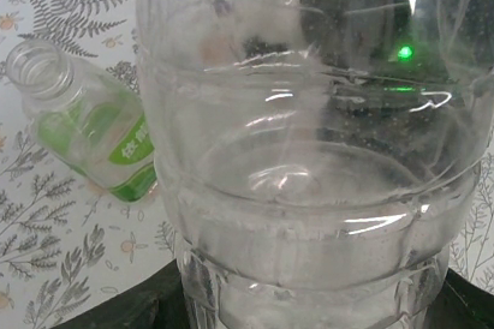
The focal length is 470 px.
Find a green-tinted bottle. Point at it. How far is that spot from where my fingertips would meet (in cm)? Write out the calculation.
Where the fingertips would meet: at (310, 256), depth ≈ 14.9 cm
Green-tinted bottle: at (89, 118), depth ≈ 26.0 cm
Forward = object depth - fingertip depth = 26.0 - 14.9 = 11.1 cm
Right of the fingertips ≈ -12.2 cm
Down from the fingertips ≈ -6.2 cm
Distance = sqrt(forward^2 + right^2 + down^2) = sqrt(11.1^2 + (-12.2)^2 + (-6.2)^2) = 17.6 cm
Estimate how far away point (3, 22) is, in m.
0.43
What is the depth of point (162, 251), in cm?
36.4
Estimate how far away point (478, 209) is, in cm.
37.6
